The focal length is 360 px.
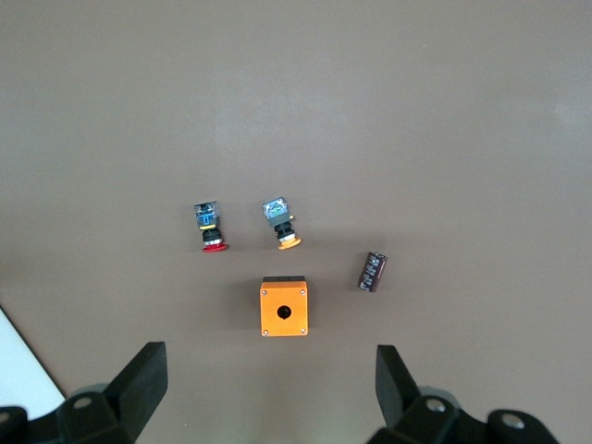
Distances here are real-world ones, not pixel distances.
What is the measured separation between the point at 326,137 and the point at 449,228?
10.13 inches

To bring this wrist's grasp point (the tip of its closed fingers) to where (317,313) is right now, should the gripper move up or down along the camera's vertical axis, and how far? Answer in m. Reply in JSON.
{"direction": "down", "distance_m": 0.096}

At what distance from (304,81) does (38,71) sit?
411mm

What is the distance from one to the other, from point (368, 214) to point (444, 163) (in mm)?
149

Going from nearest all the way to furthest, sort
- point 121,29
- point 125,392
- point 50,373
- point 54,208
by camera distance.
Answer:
point 125,392 → point 121,29 → point 54,208 → point 50,373

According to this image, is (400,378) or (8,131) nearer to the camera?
(400,378)

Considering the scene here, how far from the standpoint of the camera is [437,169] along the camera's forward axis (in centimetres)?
58.7

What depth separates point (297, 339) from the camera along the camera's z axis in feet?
2.057

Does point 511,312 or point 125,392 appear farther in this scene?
point 511,312

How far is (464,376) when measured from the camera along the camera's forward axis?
647mm

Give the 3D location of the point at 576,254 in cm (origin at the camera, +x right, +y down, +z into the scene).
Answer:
(48.5, 5.5, 61.7)

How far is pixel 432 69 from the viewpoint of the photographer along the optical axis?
562mm

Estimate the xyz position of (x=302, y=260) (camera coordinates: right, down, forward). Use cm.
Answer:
(0.6, 6.2, 60.5)

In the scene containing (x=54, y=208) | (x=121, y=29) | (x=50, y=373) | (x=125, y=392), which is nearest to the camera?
(x=125, y=392)

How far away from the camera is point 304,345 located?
2.063 ft

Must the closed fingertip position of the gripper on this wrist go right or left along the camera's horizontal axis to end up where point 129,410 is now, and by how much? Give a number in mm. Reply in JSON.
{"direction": "left", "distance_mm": 45}

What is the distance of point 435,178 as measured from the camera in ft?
1.933

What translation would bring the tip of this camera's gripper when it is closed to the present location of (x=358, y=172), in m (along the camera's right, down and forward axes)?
(0.109, -0.143, 0.420)

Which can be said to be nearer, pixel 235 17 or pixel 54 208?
pixel 235 17

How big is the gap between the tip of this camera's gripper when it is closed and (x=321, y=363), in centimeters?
51.0

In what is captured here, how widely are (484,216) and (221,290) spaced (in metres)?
0.462

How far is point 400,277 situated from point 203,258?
1.102 feet

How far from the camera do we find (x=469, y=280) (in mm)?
619

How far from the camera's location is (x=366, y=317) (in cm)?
62.4

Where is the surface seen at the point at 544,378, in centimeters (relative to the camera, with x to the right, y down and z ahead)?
(45.3, 28.6, 65.3)

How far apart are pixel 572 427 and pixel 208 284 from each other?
727mm

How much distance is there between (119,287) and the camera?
0.603m
